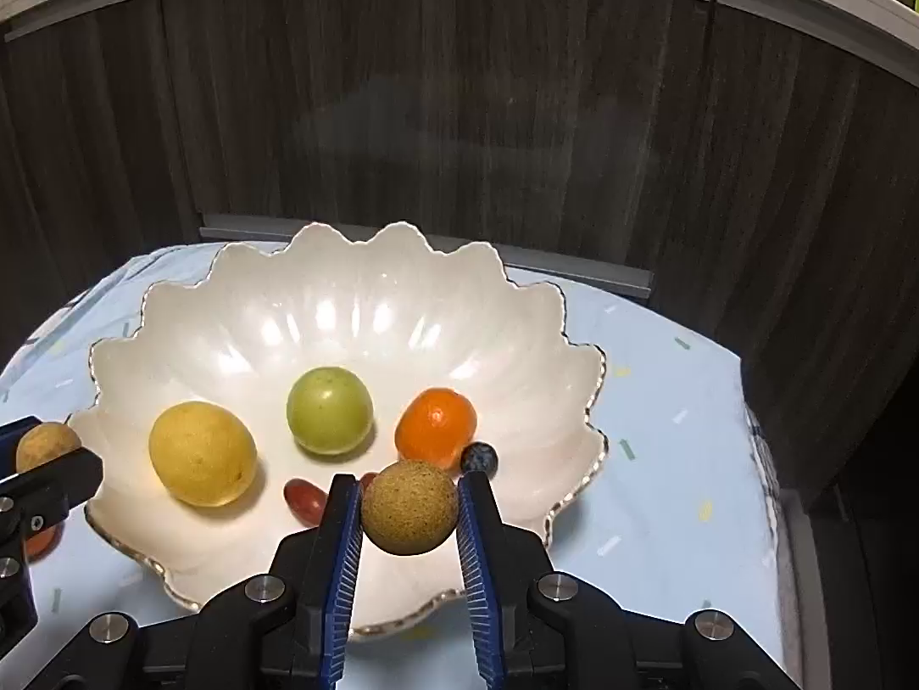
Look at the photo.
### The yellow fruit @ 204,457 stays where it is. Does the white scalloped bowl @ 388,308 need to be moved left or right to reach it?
left

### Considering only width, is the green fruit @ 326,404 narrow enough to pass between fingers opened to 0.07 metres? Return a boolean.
true

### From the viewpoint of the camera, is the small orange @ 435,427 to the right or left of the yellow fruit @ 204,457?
right

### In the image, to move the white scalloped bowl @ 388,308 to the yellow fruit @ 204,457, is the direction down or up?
down

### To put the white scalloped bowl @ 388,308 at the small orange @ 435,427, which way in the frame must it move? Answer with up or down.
down

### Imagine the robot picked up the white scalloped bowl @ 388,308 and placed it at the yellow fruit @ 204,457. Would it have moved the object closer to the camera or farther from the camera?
closer

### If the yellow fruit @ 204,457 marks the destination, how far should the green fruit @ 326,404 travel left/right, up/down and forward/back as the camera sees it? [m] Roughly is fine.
left 0.05 metres / down 0.02 metres / back 0.04 metres

